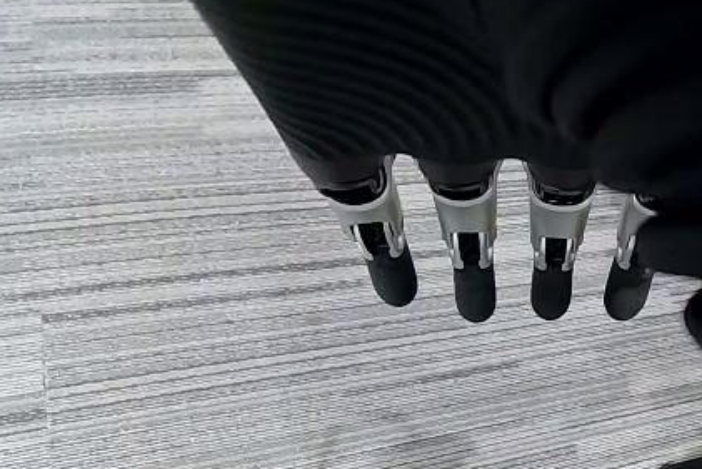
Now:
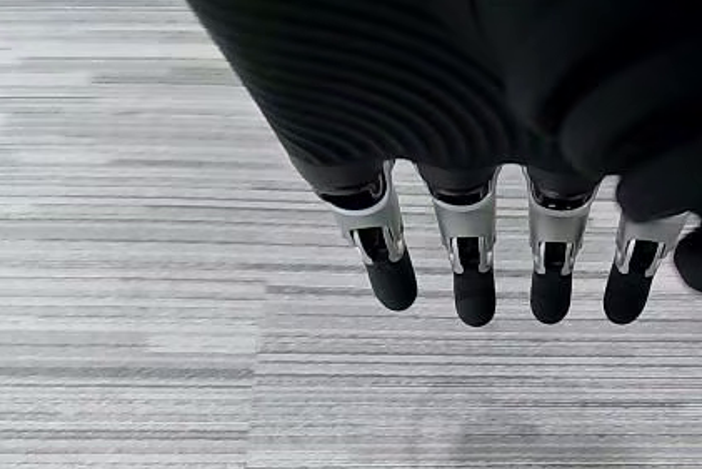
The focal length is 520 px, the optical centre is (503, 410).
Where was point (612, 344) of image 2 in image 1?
[444, 319]
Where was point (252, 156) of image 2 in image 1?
[2, 176]
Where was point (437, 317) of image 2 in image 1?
[256, 319]
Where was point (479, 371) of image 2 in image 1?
[309, 365]
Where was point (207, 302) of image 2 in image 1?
out of view
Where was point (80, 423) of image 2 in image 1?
out of view
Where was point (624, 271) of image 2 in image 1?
on the gripper
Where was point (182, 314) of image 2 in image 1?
out of view
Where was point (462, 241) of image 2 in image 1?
on the gripper
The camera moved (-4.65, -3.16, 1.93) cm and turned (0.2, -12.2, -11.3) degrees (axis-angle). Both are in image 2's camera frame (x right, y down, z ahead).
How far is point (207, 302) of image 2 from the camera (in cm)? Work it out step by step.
In image 1: out of view, so can't triangulate
Estimated depth ≈ 57.7 cm
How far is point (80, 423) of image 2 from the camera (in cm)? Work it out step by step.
In image 1: out of view, so can't triangulate
Estimated depth ≈ 53.9 cm
